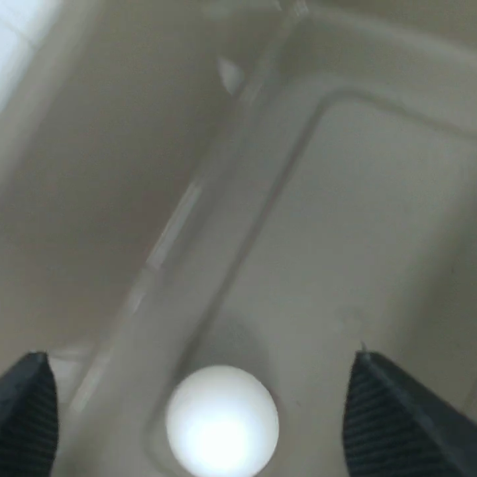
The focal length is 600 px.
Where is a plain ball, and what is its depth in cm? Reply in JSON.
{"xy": [220, 409], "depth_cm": 23.3}
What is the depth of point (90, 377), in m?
0.260
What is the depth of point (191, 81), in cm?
24.1
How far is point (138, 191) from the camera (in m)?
0.241
